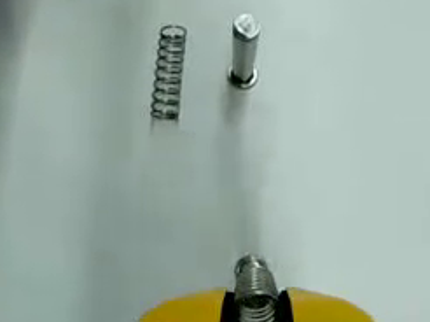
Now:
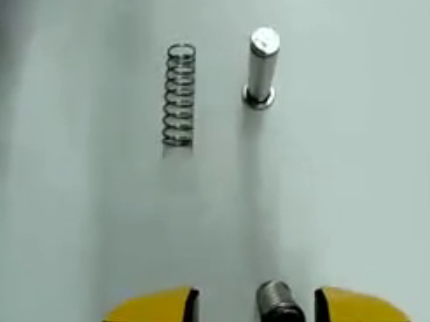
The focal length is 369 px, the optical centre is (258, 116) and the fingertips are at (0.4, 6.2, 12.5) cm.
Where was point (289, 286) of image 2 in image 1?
[266, 262]
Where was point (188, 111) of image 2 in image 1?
[176, 87]
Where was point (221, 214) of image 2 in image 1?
[202, 189]
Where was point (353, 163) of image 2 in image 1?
[329, 149]
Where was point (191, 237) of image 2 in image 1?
[175, 211]
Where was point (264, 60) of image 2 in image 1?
[246, 43]
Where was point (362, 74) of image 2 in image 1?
[342, 63]
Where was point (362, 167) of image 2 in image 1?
[338, 153]
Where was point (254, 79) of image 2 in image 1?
[237, 61]
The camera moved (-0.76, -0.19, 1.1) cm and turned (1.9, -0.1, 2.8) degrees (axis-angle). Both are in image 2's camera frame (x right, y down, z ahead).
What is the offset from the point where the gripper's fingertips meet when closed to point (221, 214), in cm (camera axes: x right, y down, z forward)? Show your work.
Match in image 1: (202, 189)
Lens distortion: too large to triangulate
Depth ≈ 17.4 cm
Right of the camera = (x − centre x) × depth ÷ focal length = (221 − 258) × 17.4 ÷ 369 = -1.7 cm
Down from the camera = (y − centre y) × depth ÷ focal length = (214 − 116) × 17.4 ÷ 369 = 4.6 cm
From the fingertips = (right, down, depth) − fingertips = (-1.7, 4.6, 17.4) − (0.4, 6.2, 12.5) = (-2.1, -1.6, 4.9) cm
If I closed now, would that point be between the fingertips? no
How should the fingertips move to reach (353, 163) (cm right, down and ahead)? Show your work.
Match in image 1: (329, 149)
Lens distortion: too large to triangulate
Depth ≈ 18.4 cm
Right of the camera ≈ 4.9 cm
Down from the camera ≈ 2.4 cm
From the fingertips = (right, down, depth) − fingertips = (4.9, 2.4, 18.4) − (0.4, 6.2, 12.5) = (4.5, -3.8, 5.9) cm
If I closed now, would that point be between the fingertips? no
